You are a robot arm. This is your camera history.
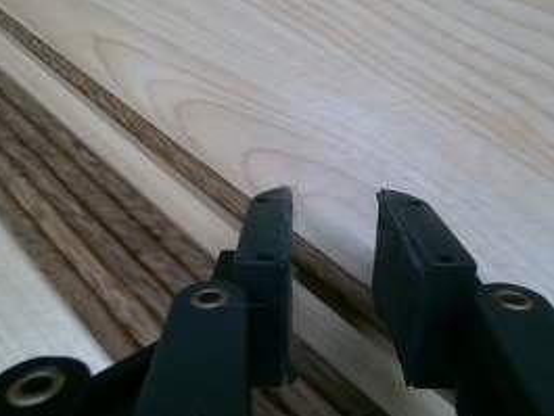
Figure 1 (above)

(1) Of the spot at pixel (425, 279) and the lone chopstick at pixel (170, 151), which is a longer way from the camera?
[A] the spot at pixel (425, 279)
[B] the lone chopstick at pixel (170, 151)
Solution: [B] the lone chopstick at pixel (170, 151)
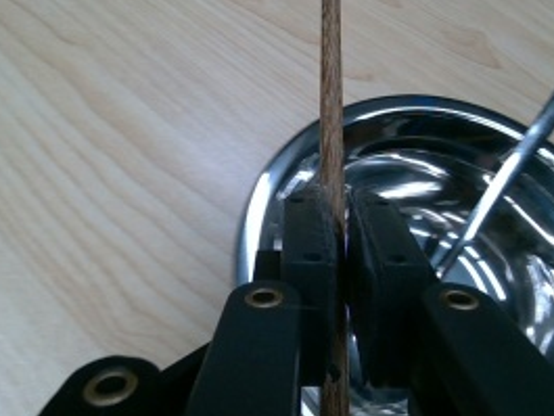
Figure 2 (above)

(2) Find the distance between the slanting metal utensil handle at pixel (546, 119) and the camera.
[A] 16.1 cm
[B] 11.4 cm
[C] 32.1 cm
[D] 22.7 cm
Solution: [A] 16.1 cm
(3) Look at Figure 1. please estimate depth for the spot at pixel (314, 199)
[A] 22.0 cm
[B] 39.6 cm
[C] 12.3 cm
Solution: [C] 12.3 cm
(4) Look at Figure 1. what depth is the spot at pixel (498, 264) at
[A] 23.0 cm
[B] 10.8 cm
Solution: [B] 10.8 cm
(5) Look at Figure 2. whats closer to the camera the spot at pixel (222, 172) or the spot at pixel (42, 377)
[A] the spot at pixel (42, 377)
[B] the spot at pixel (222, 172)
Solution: [A] the spot at pixel (42, 377)
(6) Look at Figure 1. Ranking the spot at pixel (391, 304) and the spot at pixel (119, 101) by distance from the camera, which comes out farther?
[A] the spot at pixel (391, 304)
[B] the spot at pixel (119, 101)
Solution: [B] the spot at pixel (119, 101)
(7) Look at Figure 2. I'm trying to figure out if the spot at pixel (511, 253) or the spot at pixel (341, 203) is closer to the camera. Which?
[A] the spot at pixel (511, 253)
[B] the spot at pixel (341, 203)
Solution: [B] the spot at pixel (341, 203)
